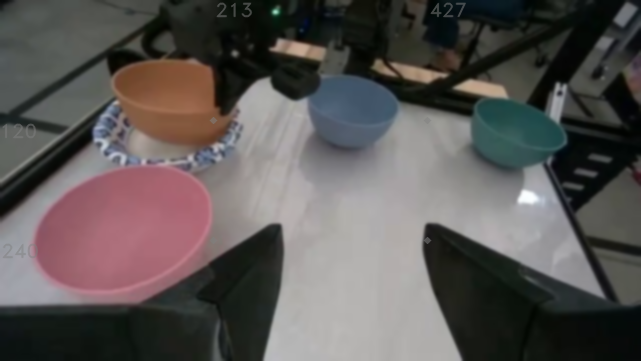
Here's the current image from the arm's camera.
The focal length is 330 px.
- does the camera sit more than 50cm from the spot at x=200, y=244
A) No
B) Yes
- A
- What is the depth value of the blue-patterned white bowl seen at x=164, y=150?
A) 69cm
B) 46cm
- B
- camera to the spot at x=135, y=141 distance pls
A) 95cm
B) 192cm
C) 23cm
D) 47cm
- D
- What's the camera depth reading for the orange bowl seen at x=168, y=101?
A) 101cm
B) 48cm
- B
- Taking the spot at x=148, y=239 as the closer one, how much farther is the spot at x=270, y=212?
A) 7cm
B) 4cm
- A
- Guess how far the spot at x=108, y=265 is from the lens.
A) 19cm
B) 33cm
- B
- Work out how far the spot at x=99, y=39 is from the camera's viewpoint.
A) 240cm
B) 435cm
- A
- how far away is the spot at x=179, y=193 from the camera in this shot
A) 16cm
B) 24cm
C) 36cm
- C
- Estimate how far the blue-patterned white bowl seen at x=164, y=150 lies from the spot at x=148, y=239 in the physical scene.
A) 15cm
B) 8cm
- A
